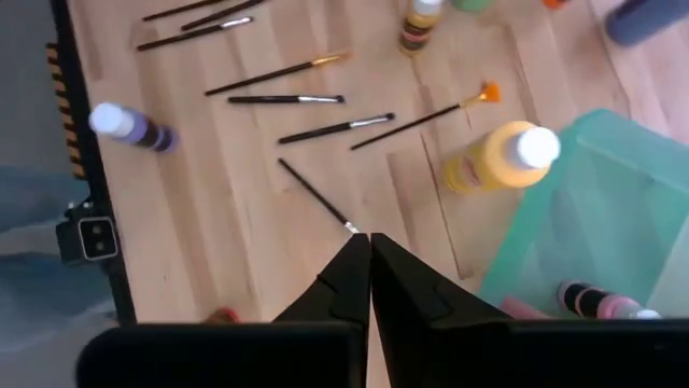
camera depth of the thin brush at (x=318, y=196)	15.4 in.
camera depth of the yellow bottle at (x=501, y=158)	9.8 in.
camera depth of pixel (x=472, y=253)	15.2 in.
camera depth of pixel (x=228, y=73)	15.9 in.
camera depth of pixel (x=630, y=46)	15.4 in.
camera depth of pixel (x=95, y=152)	15.8 in.
